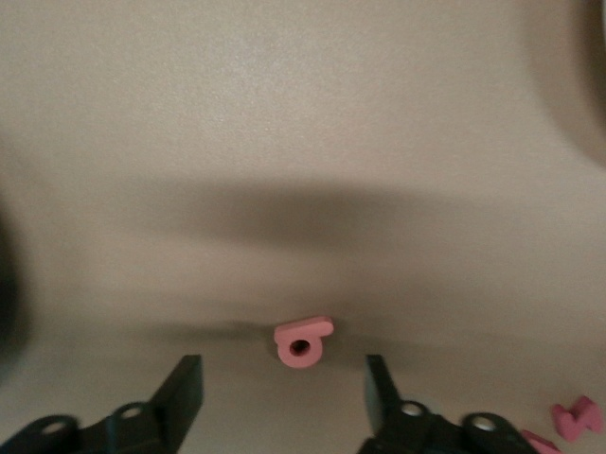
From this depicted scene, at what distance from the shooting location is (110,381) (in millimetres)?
208

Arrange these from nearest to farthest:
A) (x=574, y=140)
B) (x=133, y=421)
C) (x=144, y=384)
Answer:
(x=133, y=421) → (x=574, y=140) → (x=144, y=384)

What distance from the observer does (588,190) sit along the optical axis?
0.196 meters

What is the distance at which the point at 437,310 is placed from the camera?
208 millimetres

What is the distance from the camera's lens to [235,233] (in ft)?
0.631

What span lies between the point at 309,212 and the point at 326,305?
2.12 inches

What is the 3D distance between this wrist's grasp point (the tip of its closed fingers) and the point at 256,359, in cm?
5.0

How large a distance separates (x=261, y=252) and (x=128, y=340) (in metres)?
0.091

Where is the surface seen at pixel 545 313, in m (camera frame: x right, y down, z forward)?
(0.140, 0.048, 0.212)

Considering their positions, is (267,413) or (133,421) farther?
(267,413)

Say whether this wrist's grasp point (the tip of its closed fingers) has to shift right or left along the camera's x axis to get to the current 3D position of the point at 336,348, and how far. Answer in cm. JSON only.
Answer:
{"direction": "right", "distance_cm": 2.8}

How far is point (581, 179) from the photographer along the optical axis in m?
0.194

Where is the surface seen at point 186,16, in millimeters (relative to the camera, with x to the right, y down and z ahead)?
(-55, -99, 167)

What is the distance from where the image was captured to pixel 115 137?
0.179 meters

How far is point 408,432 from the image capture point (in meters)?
0.100

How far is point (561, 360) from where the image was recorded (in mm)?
220

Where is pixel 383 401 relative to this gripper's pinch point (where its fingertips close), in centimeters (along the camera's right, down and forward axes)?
(3.6, -0.7, -4.6)

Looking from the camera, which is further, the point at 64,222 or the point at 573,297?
the point at 573,297

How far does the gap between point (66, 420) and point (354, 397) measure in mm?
156

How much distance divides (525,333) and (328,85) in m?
0.180

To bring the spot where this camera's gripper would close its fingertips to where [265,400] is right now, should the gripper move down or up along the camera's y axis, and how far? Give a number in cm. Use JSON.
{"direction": "down", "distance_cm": 3.8}

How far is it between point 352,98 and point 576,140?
119mm

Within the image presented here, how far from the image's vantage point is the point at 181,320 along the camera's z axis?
20.2cm

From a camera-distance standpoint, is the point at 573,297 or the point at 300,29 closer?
the point at 300,29

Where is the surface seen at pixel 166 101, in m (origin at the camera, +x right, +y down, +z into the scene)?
(-0.067, -0.062, 0.176)

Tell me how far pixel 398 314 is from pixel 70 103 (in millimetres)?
200

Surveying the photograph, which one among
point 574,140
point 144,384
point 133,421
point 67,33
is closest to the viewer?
point 133,421
